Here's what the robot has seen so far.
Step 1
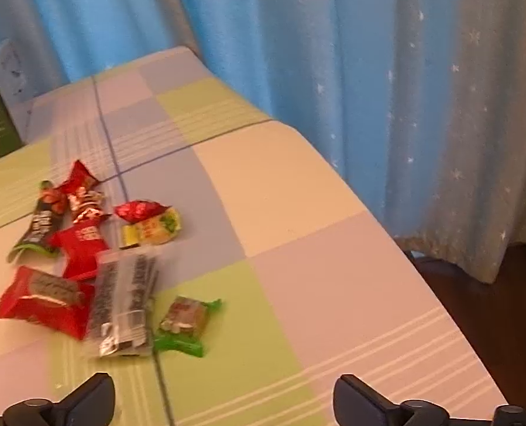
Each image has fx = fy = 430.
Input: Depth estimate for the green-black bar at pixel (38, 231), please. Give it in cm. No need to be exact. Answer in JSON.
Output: {"estimate_cm": 35}
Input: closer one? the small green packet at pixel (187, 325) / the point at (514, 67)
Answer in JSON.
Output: {"estimate": "small green packet at pixel (187, 325)"}
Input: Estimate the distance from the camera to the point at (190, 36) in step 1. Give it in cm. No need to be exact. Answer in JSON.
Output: {"estimate_cm": 72}
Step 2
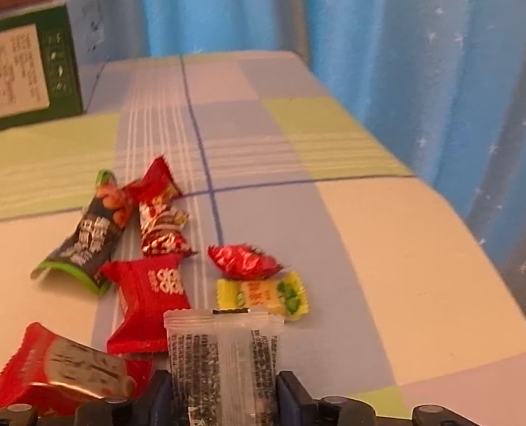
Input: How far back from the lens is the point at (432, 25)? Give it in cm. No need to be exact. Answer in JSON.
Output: {"estimate_cm": 63}
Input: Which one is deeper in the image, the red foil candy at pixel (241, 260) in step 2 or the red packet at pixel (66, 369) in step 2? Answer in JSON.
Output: {"estimate": "red foil candy"}
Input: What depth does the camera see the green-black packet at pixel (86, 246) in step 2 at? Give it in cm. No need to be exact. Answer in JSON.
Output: {"estimate_cm": 25}
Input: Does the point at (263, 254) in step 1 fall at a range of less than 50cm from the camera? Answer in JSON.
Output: {"estimate": true}
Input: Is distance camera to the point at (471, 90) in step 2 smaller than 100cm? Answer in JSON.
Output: {"estimate": true}
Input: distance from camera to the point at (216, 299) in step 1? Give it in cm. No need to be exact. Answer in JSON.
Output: {"estimate_cm": 27}
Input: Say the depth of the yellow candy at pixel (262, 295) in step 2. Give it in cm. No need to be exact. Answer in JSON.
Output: {"estimate_cm": 22}
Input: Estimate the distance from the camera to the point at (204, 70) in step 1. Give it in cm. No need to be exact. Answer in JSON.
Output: {"estimate_cm": 62}
